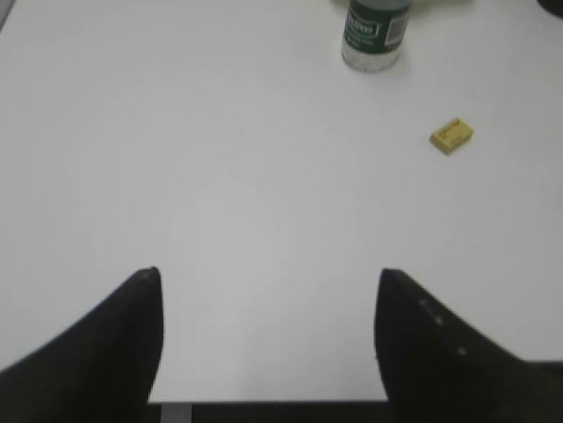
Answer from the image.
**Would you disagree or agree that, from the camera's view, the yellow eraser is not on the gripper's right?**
disagree

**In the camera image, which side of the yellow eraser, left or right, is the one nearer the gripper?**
left

